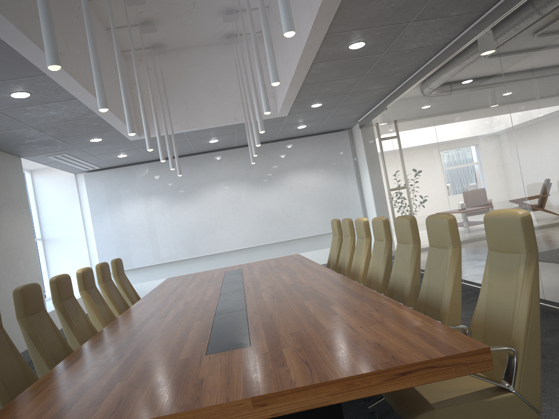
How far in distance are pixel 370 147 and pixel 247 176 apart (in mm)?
3117

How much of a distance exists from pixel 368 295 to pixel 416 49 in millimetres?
4203

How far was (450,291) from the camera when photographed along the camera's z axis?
139 inches

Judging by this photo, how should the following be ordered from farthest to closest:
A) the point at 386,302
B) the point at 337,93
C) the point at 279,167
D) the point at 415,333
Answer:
the point at 279,167
the point at 337,93
the point at 386,302
the point at 415,333

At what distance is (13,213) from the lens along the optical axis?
323 inches

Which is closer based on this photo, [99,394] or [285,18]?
[99,394]

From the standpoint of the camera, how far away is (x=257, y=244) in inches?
473

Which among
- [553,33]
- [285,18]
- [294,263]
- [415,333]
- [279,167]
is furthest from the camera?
[279,167]

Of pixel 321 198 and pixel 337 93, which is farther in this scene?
pixel 321 198

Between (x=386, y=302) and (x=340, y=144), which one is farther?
(x=340, y=144)

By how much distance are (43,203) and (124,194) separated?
1.97 m

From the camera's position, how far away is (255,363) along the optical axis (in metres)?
2.45

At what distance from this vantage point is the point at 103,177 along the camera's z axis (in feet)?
38.5

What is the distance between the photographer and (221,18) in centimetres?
799

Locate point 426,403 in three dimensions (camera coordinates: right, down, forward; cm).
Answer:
(80, 106, 265)

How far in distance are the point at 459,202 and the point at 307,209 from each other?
5.39 meters

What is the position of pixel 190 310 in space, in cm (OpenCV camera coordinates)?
(-81, 93, 444)

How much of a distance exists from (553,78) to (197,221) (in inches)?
343

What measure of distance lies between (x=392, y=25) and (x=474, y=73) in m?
1.43

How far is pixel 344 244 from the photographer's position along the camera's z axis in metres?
7.05

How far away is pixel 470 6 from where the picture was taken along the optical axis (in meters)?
5.31

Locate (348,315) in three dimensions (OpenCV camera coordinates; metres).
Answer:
(0.45, 0.69, 3.13)

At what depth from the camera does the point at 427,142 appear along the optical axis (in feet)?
26.0
